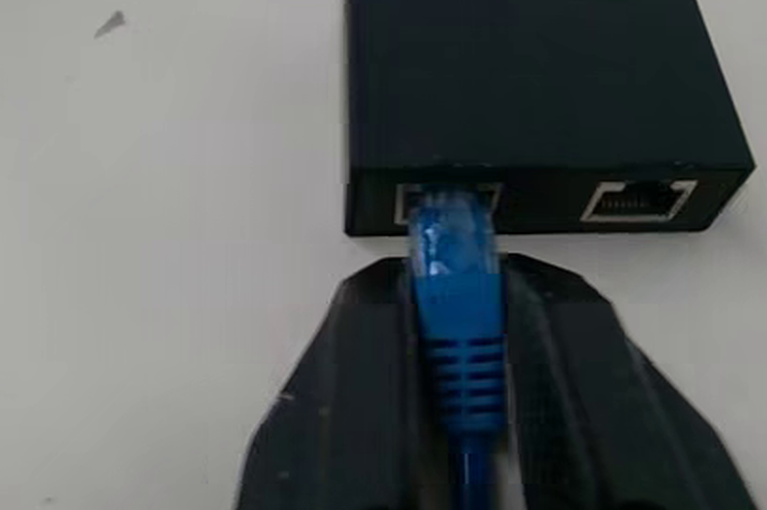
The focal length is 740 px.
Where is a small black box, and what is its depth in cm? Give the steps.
Location: (529, 66)
Opposite edges: (347, 88), (726, 88)
Apparent size = 726 - 347 = 379 px
Real size: about 5.6 cm
Depth = focal length * real size / apparent size = 740 * 5.6 / 379 = 10.9 cm
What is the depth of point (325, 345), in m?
0.07
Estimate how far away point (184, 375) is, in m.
0.10
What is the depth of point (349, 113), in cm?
10.0
